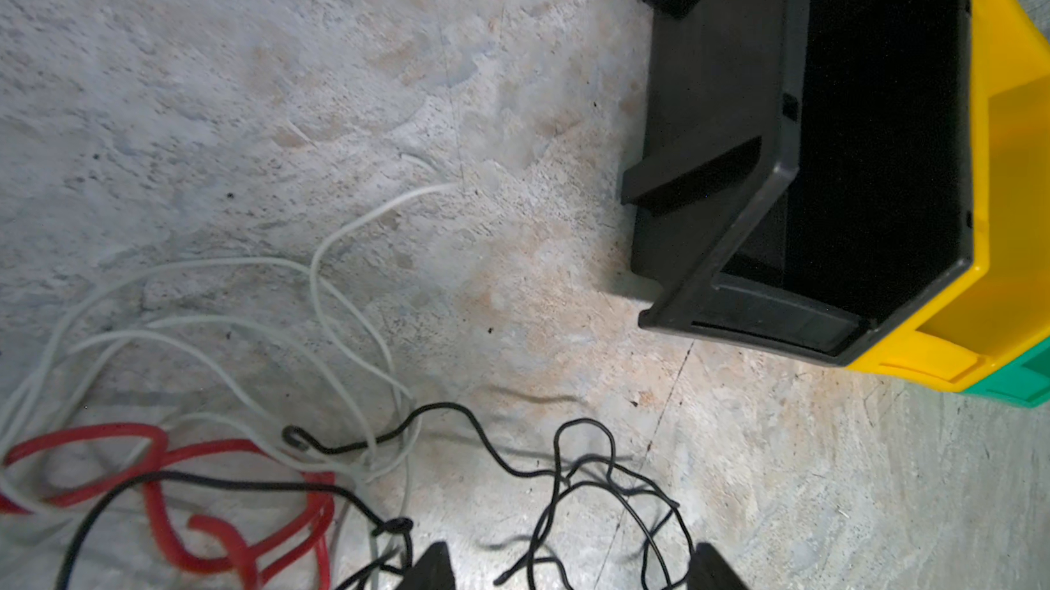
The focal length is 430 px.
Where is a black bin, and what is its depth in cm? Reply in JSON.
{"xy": [856, 115], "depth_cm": 20.9}
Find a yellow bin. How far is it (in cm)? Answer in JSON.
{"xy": [1010, 303], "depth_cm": 24.0}
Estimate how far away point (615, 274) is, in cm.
18.2
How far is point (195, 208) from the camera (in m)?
0.118
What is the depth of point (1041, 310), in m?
0.229
